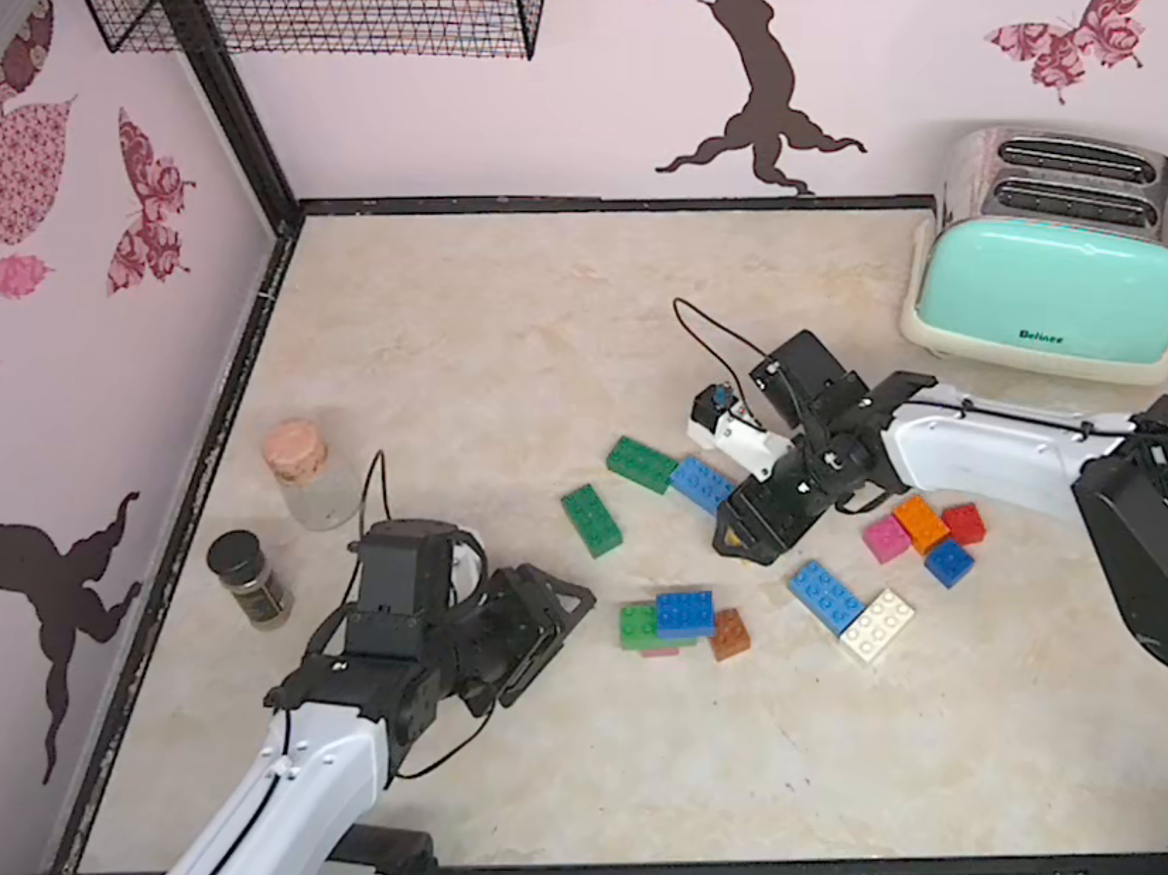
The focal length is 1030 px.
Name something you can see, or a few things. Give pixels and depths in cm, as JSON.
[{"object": "small dark labelled bottle", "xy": [236, 556], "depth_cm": 83.8}, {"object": "mint green toaster", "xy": [1066, 255], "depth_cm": 95.7}, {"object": "white lego plate brick", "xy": [876, 625], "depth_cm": 88.6}]
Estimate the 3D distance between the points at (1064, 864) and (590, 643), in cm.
41.5
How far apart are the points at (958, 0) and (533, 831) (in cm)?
87.7
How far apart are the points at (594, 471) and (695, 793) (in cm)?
30.9
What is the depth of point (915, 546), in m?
0.943
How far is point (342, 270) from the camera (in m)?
1.178
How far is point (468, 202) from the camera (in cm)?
127.3
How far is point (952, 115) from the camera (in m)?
1.213
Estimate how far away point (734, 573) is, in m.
0.932
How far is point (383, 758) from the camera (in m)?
0.594
